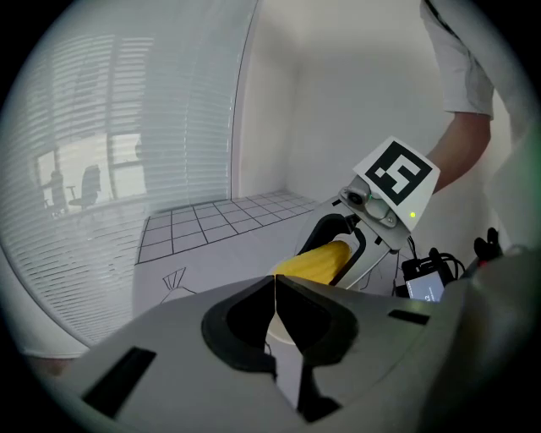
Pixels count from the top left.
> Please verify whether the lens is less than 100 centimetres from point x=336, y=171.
yes
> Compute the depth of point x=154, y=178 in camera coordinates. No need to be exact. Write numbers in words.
twenty-nine centimetres
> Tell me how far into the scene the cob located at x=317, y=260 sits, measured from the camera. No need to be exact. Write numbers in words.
fourteen centimetres
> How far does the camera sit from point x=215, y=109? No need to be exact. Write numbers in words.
thirty-three centimetres
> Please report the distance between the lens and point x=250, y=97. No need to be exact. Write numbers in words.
thirty-six centimetres
